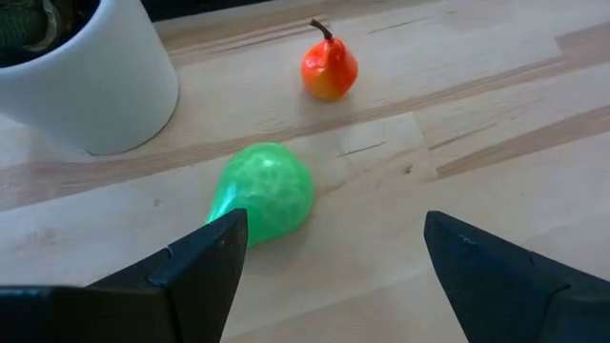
### For the white pot at (91, 81), the stationary target, which direction must the green fruit at (262, 193) be moved horizontally in the image?
left

### Looking at this image, is the white pot at (91, 81) placed to the right or the left of the red-orange pear?
left

### In the image, to move the white pot at (91, 81) to the green fruit at (262, 193), is the direction down or up?
down

### Down or up in the picture: which way must the red-orange pear go to end up at the green fruit at (262, 193)?
down

